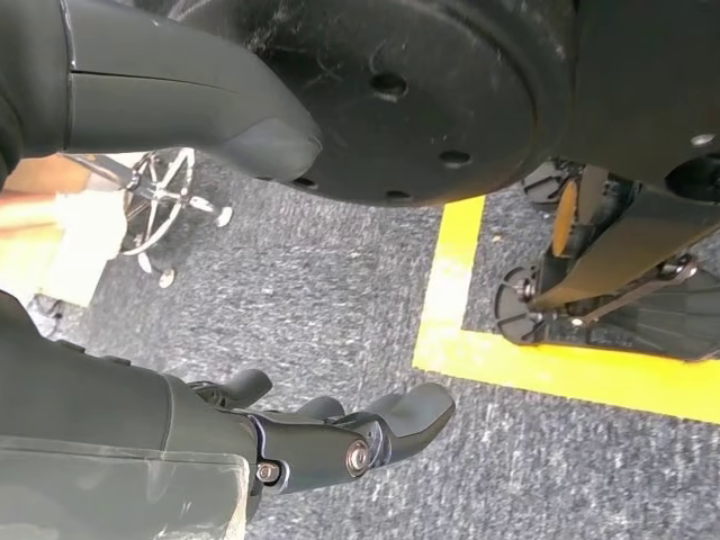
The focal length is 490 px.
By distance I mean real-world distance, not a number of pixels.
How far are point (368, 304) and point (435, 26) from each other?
0.686 m

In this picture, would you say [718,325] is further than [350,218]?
No

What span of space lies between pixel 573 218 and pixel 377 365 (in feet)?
1.446

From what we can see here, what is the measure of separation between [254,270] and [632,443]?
26.99 inches

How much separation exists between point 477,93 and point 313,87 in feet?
0.132

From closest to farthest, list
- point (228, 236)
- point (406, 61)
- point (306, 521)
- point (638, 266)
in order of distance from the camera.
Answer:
point (406, 61) → point (638, 266) → point (306, 521) → point (228, 236)

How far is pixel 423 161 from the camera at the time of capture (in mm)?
147

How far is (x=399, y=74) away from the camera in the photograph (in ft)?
0.375

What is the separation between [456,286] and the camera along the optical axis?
0.710m

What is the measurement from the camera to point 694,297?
1.750ft

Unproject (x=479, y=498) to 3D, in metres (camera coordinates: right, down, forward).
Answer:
(0.143, 0.276, 0.592)

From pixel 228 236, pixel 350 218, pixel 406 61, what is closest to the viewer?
pixel 406 61

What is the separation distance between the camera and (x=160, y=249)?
1187 millimetres

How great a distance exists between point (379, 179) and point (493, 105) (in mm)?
49

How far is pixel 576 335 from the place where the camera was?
582mm

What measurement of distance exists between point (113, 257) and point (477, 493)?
100.7cm

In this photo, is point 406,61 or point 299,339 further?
point 299,339

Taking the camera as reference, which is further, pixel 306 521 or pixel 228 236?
pixel 228 236

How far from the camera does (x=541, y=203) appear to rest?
0.675m

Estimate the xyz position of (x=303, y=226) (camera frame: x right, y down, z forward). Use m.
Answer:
(-0.111, -0.083, 0.930)

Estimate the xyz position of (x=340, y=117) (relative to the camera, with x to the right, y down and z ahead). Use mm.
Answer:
(-6, -41, 132)

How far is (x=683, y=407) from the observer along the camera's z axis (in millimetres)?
518

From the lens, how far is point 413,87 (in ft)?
0.385
